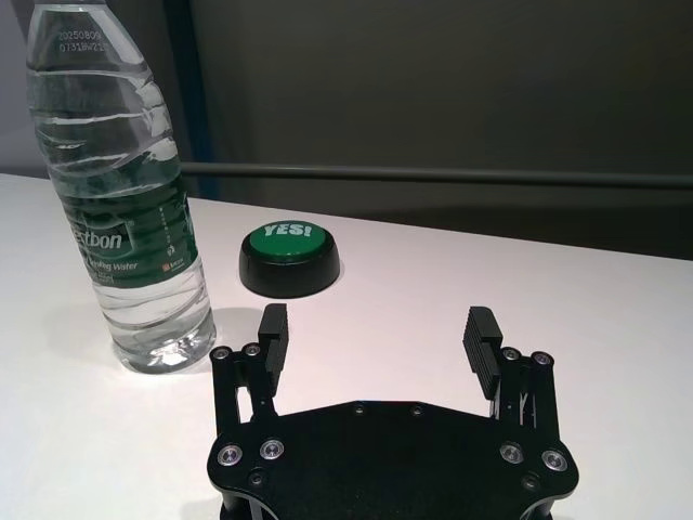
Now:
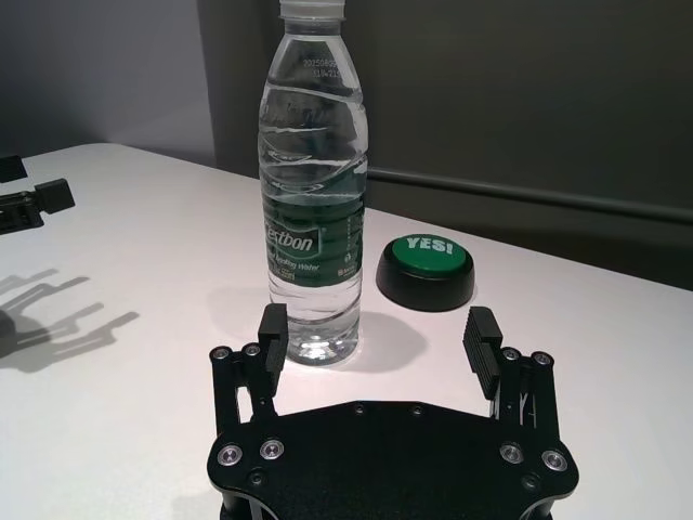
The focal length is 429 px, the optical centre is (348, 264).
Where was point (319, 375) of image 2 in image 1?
[171, 382]
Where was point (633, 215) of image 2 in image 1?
[500, 182]
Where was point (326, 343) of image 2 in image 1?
[176, 347]
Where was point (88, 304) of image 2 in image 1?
out of view
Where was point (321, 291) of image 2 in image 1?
[148, 291]
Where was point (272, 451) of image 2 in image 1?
on the gripper
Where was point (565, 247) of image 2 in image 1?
[454, 222]
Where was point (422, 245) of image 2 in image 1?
[279, 231]
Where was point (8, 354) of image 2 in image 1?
out of view
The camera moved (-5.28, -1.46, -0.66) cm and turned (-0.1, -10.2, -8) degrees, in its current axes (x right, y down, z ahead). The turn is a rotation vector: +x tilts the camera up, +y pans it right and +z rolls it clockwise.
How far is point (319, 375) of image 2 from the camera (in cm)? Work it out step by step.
In image 1: (171, 382)
Lens distortion: small
Corrected for the turn = (171, 382) rotated by (0.1, 10.2, 8) degrees = (241, 355)
Parallax in x = 241 − 319 = -78 px
Pixels from centre = 241 − 348 = -107 px
Depth = (focal length × move right − pixels from centre × move ahead) / parallax = (429 × (-5.28) − (-107) × (-0.66)) / (-78) = (-2265.12 − 70.62) / (-78) = -2335.74 / (-78) = 29.9 cm
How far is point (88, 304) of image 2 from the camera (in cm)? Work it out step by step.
In image 1: out of view, so can't triangulate
Depth ≈ 34.9 cm
